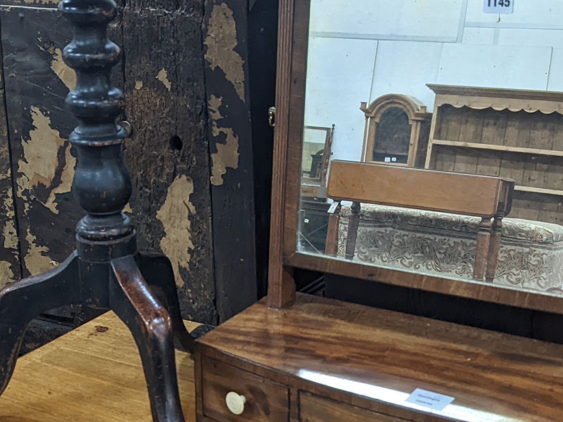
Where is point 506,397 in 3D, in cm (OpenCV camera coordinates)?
(24, 20, 98)

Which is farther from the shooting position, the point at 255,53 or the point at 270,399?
the point at 255,53

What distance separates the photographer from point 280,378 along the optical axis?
40.6 inches

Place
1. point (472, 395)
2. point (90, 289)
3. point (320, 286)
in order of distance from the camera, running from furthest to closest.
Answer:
point (320, 286)
point (90, 289)
point (472, 395)

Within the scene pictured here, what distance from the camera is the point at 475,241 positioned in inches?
43.2

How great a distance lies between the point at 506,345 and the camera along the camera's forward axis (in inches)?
44.5

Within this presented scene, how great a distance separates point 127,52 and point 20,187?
37cm

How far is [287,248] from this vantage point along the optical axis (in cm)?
122

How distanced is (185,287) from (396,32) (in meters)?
0.62

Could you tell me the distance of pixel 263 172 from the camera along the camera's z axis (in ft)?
4.65

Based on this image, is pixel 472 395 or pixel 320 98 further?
pixel 320 98

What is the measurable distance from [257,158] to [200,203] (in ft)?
0.45

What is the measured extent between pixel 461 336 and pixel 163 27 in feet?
2.16

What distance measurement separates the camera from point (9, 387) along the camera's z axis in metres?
1.37

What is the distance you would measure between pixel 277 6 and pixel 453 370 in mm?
623

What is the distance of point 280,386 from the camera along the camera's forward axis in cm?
103

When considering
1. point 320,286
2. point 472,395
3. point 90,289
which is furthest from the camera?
point 320,286

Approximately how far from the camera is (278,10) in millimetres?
1298

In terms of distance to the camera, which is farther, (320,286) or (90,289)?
(320,286)

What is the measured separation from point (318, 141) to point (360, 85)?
0.30 ft

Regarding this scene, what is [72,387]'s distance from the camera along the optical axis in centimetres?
137

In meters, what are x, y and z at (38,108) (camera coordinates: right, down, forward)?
(-0.42, -0.18, 1.60)

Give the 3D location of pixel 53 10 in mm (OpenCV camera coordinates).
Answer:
(-383, -338, 1530)
